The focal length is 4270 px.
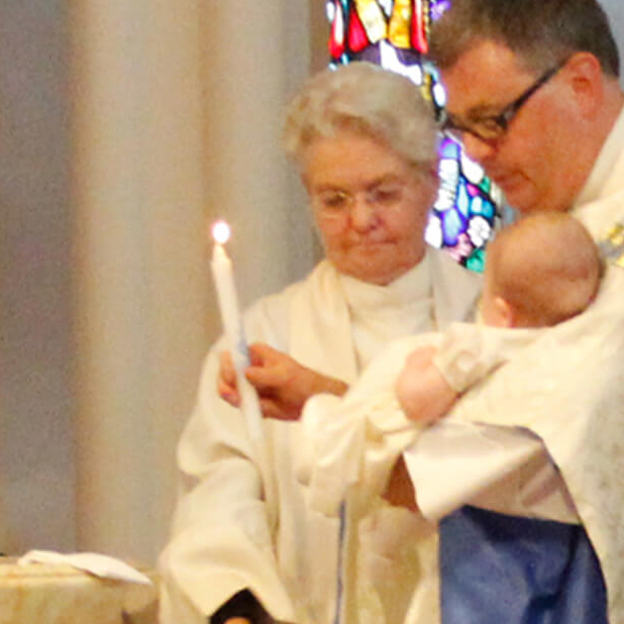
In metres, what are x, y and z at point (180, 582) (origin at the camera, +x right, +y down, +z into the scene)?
(-0.23, 0.46, 7.31)

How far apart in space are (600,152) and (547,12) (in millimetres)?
241

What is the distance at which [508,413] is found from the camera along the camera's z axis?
6076 millimetres

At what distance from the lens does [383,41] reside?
13.0 m

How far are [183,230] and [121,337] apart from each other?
31cm

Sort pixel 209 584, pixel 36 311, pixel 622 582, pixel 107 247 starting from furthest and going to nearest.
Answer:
pixel 36 311 > pixel 107 247 > pixel 209 584 > pixel 622 582

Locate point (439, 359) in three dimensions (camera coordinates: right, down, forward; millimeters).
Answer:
(183, 69, 6108)

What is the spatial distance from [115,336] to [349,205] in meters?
2.82

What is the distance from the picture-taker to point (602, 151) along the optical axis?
673 centimetres

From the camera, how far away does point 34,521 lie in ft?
40.2

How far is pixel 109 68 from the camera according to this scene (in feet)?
33.9

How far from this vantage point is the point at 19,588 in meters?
6.77

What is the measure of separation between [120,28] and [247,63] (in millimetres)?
330

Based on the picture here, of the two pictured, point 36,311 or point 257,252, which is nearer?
point 257,252

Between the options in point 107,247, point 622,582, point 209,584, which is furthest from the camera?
point 107,247

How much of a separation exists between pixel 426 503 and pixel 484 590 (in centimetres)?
30

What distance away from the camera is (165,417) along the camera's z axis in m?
10.2

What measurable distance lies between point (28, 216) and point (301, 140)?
5162 mm

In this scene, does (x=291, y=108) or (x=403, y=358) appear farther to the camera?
(x=291, y=108)

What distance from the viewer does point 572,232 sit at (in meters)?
6.16

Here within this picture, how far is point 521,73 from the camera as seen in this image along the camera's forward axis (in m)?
6.62

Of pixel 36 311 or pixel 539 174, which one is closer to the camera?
pixel 539 174

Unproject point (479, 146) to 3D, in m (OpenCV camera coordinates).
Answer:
(0.26, -0.26, 6.75)
